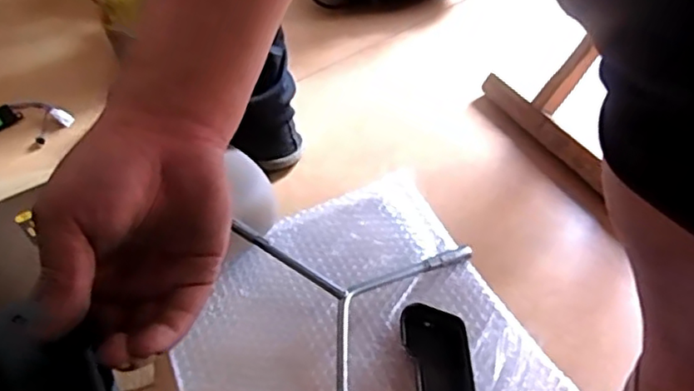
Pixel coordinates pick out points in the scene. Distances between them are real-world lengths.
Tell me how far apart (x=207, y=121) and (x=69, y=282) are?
11.2 cm

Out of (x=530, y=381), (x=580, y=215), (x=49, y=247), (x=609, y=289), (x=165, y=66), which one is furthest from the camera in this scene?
(x=580, y=215)

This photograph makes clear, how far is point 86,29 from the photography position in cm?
98.0

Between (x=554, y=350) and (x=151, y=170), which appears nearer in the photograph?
(x=151, y=170)

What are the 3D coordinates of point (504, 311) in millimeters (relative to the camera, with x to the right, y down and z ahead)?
(145, 106, 551)

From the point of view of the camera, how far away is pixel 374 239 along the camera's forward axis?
61.9 centimetres

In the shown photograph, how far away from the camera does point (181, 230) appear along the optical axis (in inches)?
13.16

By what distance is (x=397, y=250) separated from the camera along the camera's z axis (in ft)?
1.981

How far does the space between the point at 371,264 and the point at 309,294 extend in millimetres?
68

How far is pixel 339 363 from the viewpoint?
511 mm

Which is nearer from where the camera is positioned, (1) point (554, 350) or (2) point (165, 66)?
(2) point (165, 66)

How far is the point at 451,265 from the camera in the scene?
0.584m

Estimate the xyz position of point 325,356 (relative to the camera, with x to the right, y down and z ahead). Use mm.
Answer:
(-19, 142, 532)

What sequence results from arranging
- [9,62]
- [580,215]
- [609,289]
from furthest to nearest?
[9,62], [580,215], [609,289]

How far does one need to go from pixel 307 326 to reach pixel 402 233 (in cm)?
13.8

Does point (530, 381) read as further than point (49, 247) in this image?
Yes

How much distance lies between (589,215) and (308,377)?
34.1cm

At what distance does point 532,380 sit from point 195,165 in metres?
0.326

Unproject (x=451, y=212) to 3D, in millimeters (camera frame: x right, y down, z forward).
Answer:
(115, 19, 663)

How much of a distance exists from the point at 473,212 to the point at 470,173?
0.073 m

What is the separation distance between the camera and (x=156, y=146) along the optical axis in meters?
0.322

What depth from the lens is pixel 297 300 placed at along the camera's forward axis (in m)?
0.581

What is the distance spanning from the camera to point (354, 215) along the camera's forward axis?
0.641 meters
